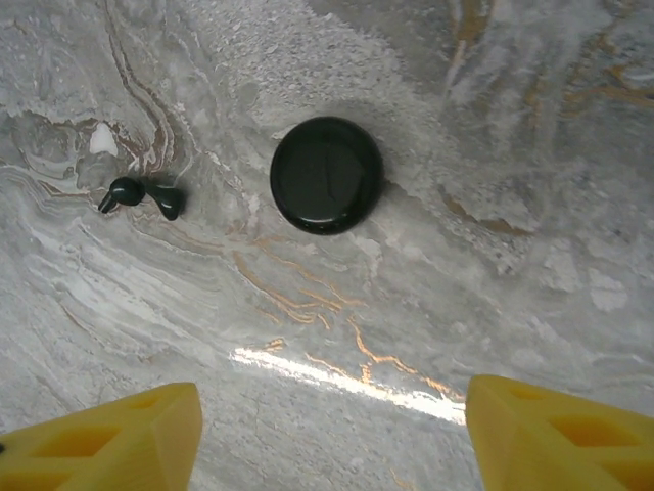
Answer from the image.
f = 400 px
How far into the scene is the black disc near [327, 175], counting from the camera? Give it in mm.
Along the camera's viewing axis, the black disc near [327, 175] is 161 millimeters out.
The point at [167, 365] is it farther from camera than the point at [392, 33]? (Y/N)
Y.
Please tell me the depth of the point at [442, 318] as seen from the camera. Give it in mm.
The estimated depth of the point at [442, 318] from the camera is 168 millimeters.
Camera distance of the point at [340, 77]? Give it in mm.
The distance between the lens and the point at [340, 77] is 174 millimeters.
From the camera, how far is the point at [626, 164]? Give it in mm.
The z-distance from the camera to the point at [626, 164] is 140 millimeters.
